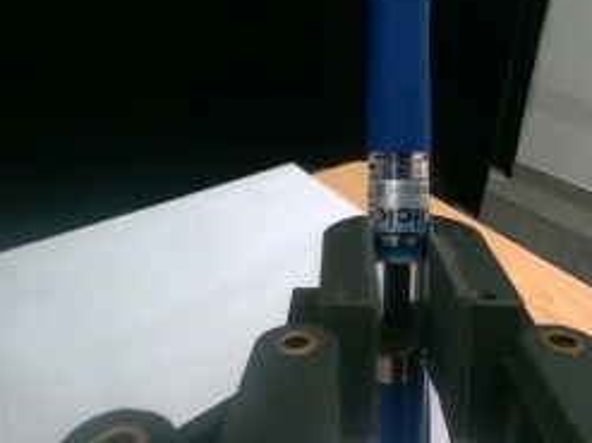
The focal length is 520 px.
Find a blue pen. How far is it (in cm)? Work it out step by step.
Pixel: (396, 154)
Edges: (372, 232), (427, 232)
Size in pixels = 427 − 372 = 55 px
True size ≈ 1.0 cm
Distance from the camera = focal length × true size / size in pixels = 520 × 1.0 / 55 = 9.5 cm
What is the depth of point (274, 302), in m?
0.372
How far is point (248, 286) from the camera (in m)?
0.387
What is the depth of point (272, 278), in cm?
39.4
